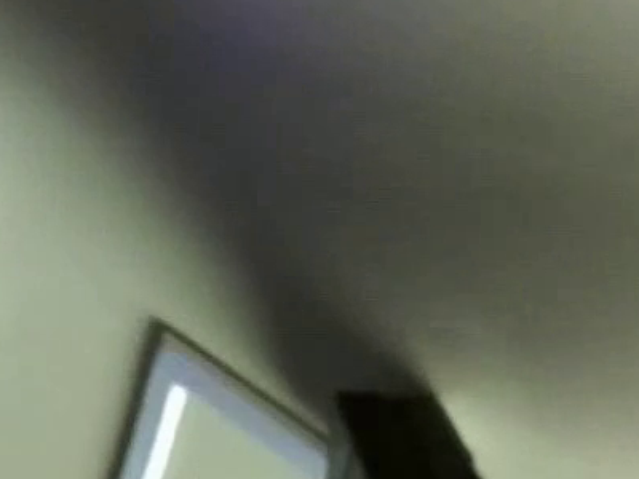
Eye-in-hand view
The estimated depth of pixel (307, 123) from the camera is 7 inches.
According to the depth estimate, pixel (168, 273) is 8 inches from the camera.
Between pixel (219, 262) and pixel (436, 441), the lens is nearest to pixel (436, 441).
